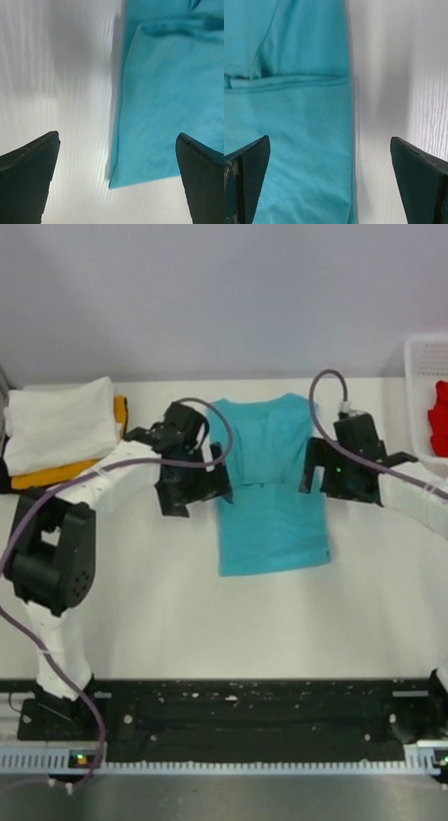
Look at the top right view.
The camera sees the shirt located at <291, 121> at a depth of 21.3 cm.
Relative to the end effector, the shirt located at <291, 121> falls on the left.
